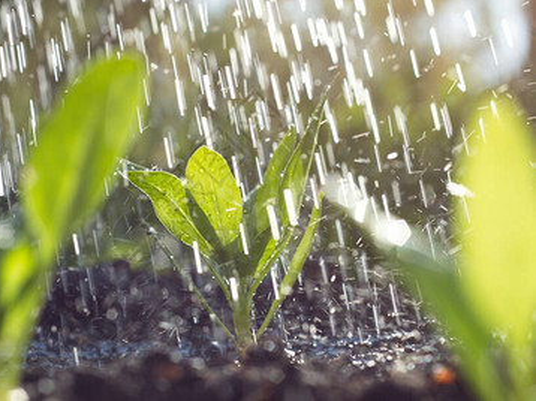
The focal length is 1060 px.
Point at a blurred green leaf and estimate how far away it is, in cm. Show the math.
Location: (81, 148)
Opposite edges: (41, 247), (126, 59)
Apparent span = sqrt((126 - 41)^2 + (247 - 59)^2) = 206 px
True span: about 5.6 cm
Depth = focal length * true span / apparent span = 1060 * 5.6 / 206 = 28.8 cm
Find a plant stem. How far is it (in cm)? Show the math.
Location: (292, 270)
Opposite edges: (259, 337), (319, 208)
Apparent span = sqrt((319 - 259)^2 + (337 - 208)^2) = 142 px
True span: about 5.3 cm
Depth = focal length * true span / apparent span = 1060 * 5.3 / 142 = 39.6 cm
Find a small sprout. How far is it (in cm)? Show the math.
Location: (238, 223)
Opposite edges: (238, 352), (292, 130)
Apparent span = sqrt((292 - 238)^2 + (352 - 130)^2) = 228 px
True span: about 8.5 cm
Depth = focal length * true span / apparent span = 1060 * 8.5 / 228 = 39.5 cm
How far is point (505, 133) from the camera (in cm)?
27.6
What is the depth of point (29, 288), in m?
0.292
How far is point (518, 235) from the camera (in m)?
0.275
